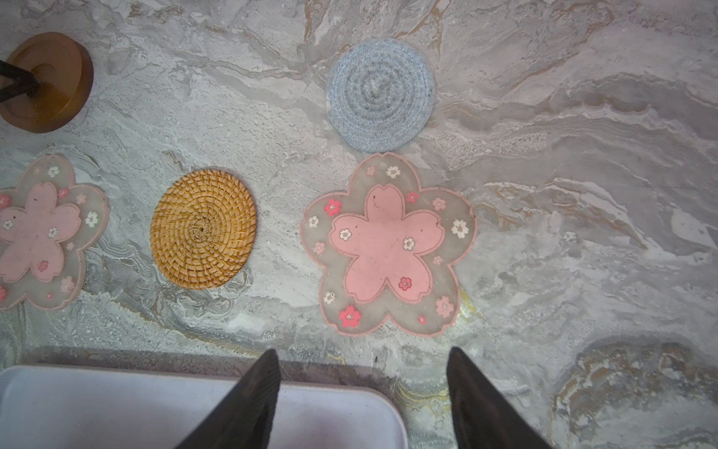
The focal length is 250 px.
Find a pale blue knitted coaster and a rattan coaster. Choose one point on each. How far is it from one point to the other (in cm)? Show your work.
Pale blue knitted coaster: pixel (380, 85), depth ≈ 24.6 cm
Rattan coaster: pixel (203, 228), depth ≈ 24.0 cm
Offset across the image ≈ 21.4 cm
Depth offset = 24.6 - 24.0 = 0.6 cm
Distance = √(offset across the image² + depth offset²) = √(21.4² + 0.6²) = 21.4 cm
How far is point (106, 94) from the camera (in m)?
0.280
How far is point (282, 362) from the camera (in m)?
0.219
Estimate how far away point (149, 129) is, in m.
0.268
